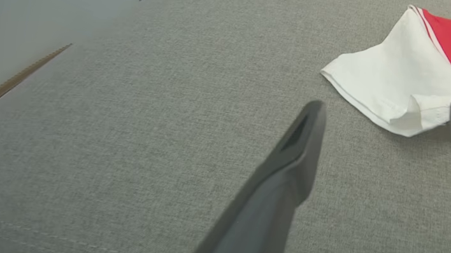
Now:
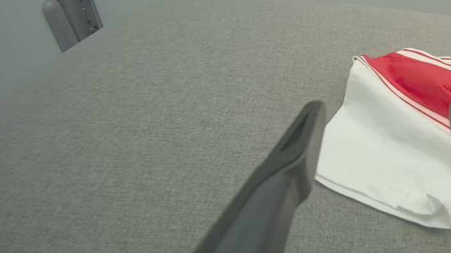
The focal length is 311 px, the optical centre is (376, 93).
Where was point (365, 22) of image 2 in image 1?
out of view
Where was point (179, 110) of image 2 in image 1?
[260, 54]
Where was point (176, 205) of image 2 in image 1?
[259, 137]
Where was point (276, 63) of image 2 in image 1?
[347, 21]
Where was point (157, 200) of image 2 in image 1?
[243, 131]
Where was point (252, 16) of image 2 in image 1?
out of view
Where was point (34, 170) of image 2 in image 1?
[134, 92]
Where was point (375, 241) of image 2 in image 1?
[442, 195]
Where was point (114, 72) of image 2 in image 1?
[200, 14]
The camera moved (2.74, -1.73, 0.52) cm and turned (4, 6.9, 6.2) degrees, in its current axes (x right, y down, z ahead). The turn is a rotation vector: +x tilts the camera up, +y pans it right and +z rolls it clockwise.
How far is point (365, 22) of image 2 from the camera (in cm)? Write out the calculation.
Same point in image 1: out of view, so can't triangulate
Estimated depth ≈ 43.6 cm
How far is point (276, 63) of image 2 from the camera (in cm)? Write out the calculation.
Same point in image 1: (347, 21)
Lens distortion: small
Without the rotation = (347, 21) rotated by (-4, -6.9, -6.2) degrees = (303, 48)
Shift in x = 303 − 276 = 27 px
Pixels from centre = 303 − 376 = -73 px
Depth = (focal length × move right − pixels from centre × move ahead) / shift = (311 × 2.74 − (-73) × 0.52) / 27 = (852.14 − (-37.96)) / 27 = 890.1 / 27 = 33.0 cm
